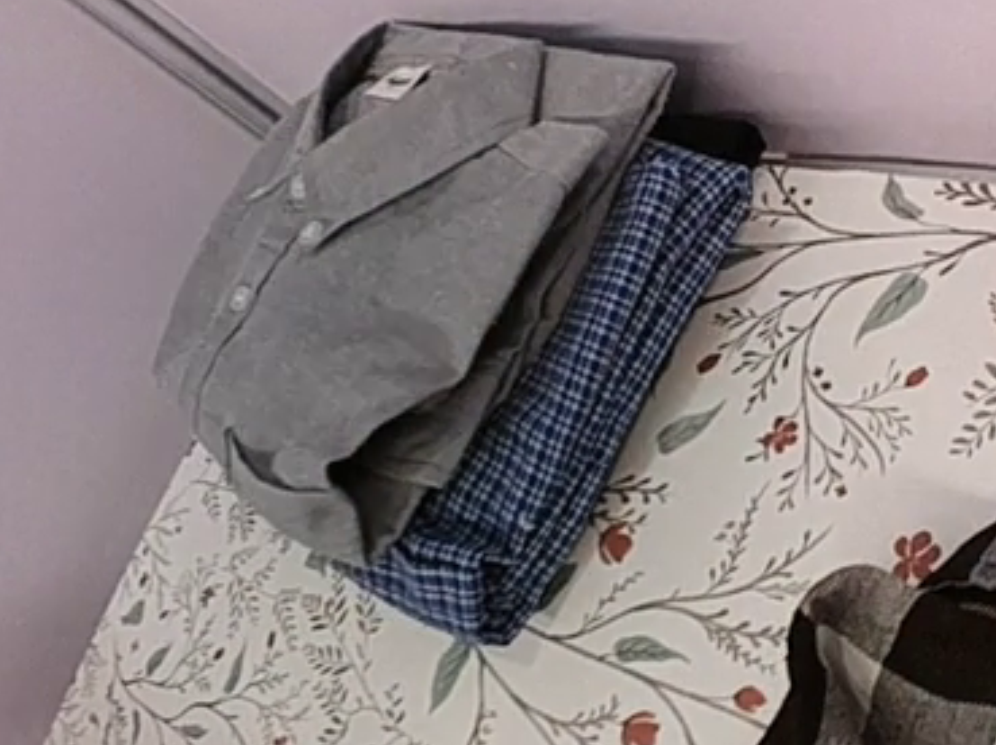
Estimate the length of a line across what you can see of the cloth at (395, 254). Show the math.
Actual span ≈ 21.2 cm
Edges: (243, 496), (530, 42)
Span in the image = sqrt((530 - 243)^2 + (496 - 42)^2) = 537 px
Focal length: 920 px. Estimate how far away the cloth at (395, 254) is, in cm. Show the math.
Depth = focal length * actual span / span in the image = 920 * 21.2 / 537 = 36.3 cm
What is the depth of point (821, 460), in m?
0.297
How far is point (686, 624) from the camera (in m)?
0.304
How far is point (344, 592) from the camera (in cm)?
43.6
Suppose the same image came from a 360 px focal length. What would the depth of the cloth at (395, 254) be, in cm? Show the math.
Depth = focal length * actual span / span in the image = 360 * 21.2 / 537 = 14.2 cm
